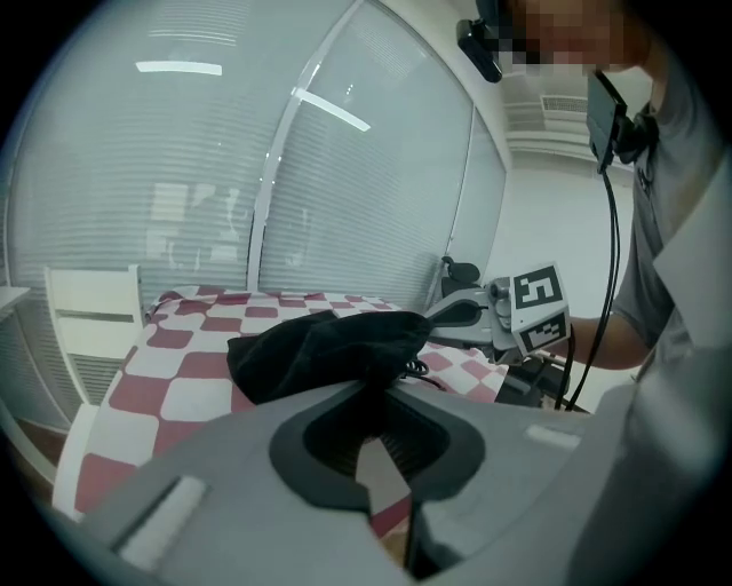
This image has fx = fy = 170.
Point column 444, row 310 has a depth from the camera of 244 mm.
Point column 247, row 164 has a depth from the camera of 366 mm.
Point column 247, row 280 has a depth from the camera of 473 mm.
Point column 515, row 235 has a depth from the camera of 1508 mm.
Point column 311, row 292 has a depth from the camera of 642 mm.
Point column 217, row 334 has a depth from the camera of 268 mm.
